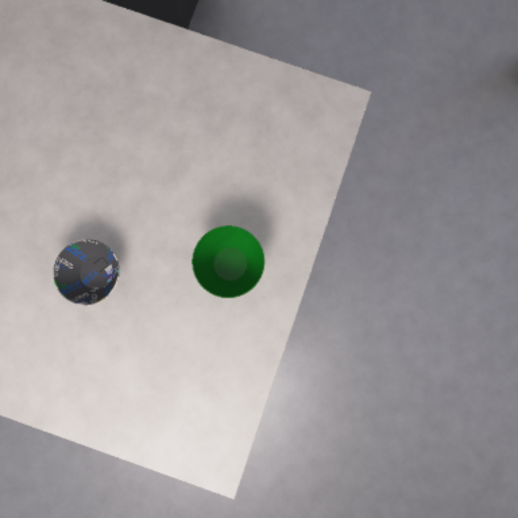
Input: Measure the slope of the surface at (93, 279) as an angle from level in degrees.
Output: ~1 deg
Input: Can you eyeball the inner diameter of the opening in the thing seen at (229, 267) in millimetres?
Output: ~145 mm
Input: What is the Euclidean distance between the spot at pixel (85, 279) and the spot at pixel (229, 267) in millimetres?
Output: ~322 mm
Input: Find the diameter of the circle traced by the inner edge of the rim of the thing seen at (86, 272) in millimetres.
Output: ~134 mm
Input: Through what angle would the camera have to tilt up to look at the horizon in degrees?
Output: ~86 deg
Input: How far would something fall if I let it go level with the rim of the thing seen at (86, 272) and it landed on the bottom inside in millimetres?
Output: ~52 mm
